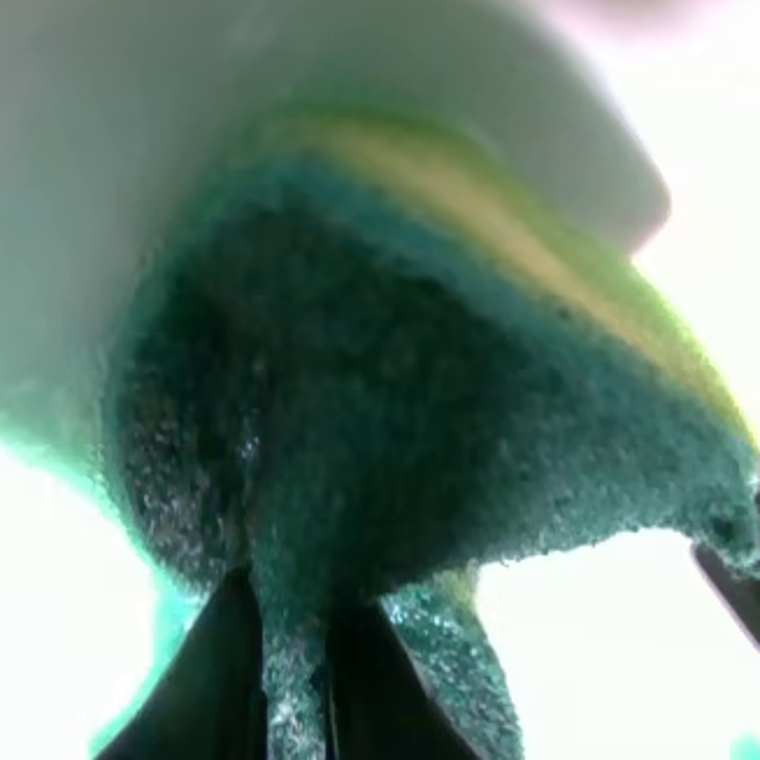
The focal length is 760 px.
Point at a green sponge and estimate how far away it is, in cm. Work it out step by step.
Location: (419, 400)
Endpoints: (209, 587), (617, 255)
Span in the image = √((617 - 209)² + (587 - 255)²) = 526 px
Real span ≈ 6.8 cm
Distance = focal length · real span / span in the image = 760 · 6.8 / 526 = 9.8 cm
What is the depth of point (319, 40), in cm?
7.9
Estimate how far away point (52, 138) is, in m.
0.078
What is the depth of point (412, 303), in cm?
8.8
